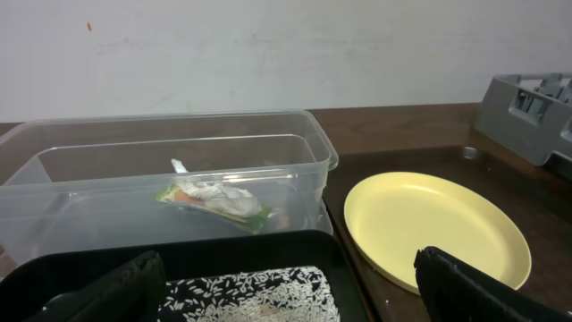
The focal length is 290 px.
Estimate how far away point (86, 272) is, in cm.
24.6
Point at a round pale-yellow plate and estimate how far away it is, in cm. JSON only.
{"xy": [412, 211], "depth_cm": 35.2}
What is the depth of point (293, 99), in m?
0.61
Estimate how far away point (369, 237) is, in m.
0.31
